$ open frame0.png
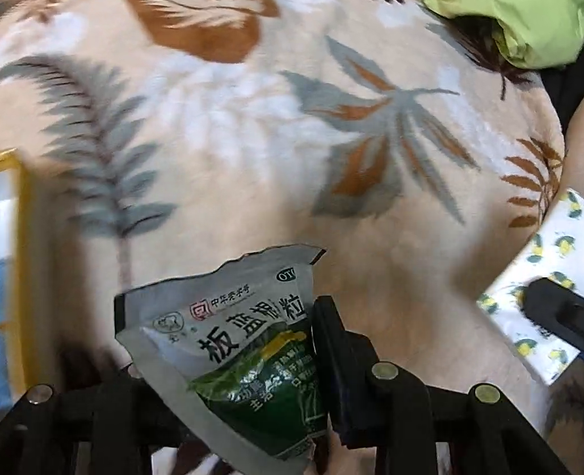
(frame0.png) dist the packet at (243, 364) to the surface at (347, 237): 0.116 meters.
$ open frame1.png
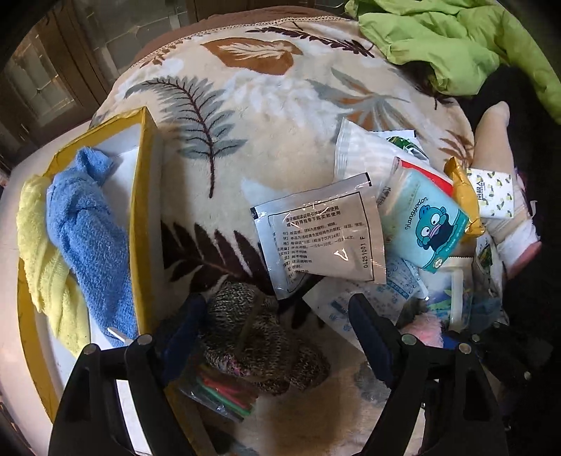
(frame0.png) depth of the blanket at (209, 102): 0.202 meters.
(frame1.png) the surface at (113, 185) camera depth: 0.152 meters.
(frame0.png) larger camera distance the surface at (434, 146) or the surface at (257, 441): The surface at (434, 146).
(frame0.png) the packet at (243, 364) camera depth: 0.084 meters.
